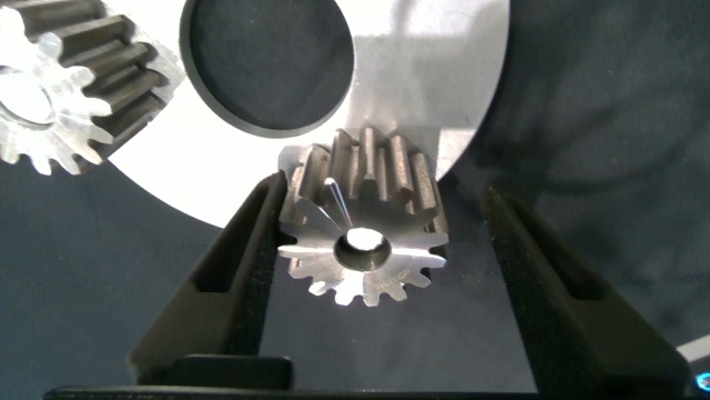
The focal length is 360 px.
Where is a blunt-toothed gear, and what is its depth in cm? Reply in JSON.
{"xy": [363, 218], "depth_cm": 10.1}
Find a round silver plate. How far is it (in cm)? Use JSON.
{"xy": [427, 42], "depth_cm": 10.4}
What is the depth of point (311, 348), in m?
0.20
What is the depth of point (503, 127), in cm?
12.6
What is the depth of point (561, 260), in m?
0.09
